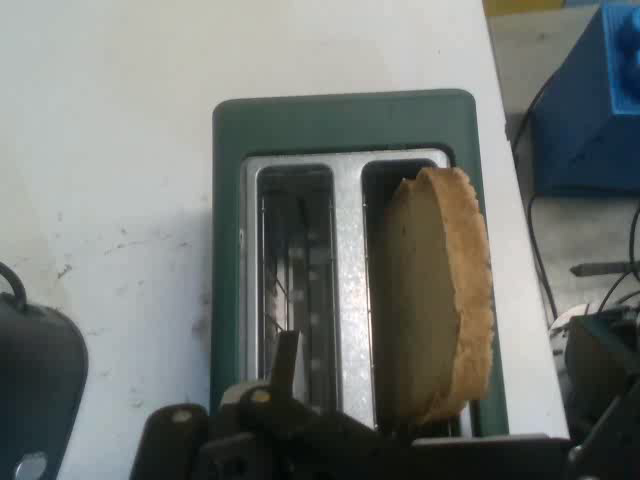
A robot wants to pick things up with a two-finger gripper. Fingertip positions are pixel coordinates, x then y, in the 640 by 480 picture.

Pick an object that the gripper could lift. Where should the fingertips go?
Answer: [[398, 289], [502, 287]]

